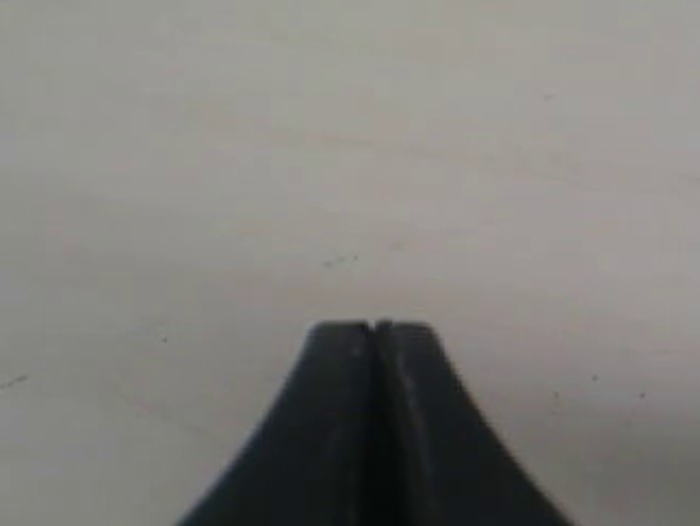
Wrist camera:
estimated depth of the surface at (672,221) (cm): 42.3
straight-line distance the surface at (685,275) to the surface at (287,63) (cm): 19.5
d_depth(the surface at (685,275), the surface at (562,457)) (cm): 6.5
distance between the surface at (562,457) and the surface at (672,221) (cm): 13.0
nearest to cam (the surface at (267,96)|the surface at (137,213)): surface at (137,213)
